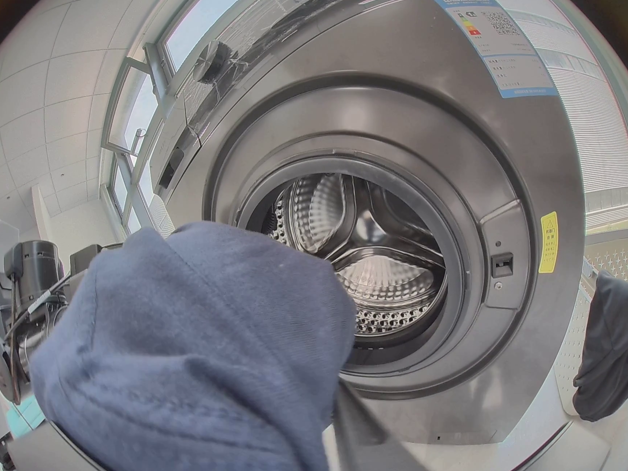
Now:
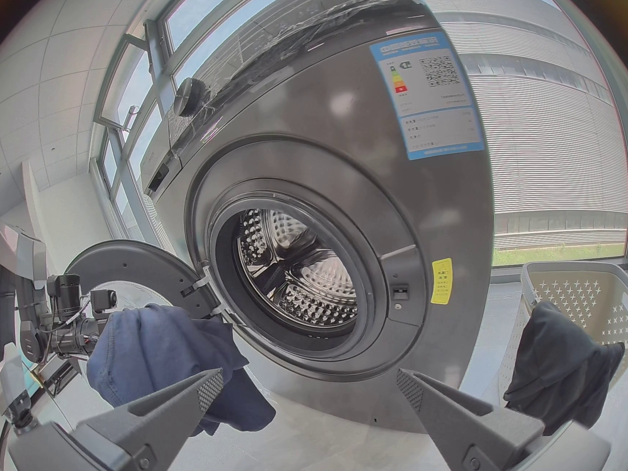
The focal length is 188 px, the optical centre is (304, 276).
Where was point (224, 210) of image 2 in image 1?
[257, 188]
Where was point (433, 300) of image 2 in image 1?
[541, 269]
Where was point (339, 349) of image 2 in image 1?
[413, 357]
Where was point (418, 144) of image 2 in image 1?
[506, 82]
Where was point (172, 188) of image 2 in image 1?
[188, 176]
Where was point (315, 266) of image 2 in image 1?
[344, 272]
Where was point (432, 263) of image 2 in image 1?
[540, 219]
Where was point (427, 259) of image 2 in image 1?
[535, 215]
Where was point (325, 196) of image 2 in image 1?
[405, 146]
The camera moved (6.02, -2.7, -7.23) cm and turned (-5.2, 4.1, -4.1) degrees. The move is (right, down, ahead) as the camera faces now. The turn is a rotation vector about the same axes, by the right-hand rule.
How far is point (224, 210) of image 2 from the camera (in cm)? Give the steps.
Same point in image 1: (257, 188)
Lens distortion: too large to triangulate
Depth ≈ 26.7 cm
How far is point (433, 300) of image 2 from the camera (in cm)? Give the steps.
Same point in image 1: (541, 269)
Lens distortion: too large to triangulate
Depth ≈ 18.2 cm
